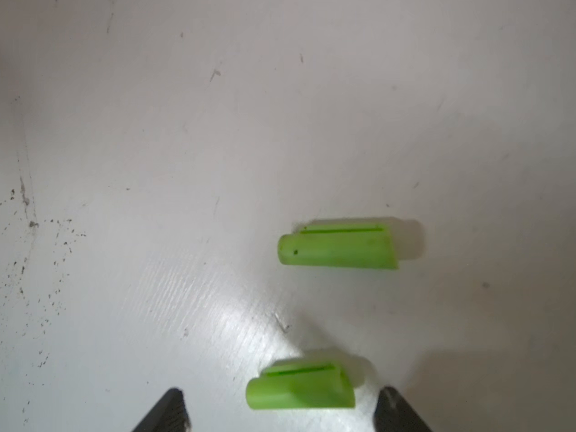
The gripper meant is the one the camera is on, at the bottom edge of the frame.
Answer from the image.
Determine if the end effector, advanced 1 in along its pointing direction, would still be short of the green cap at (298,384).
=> No
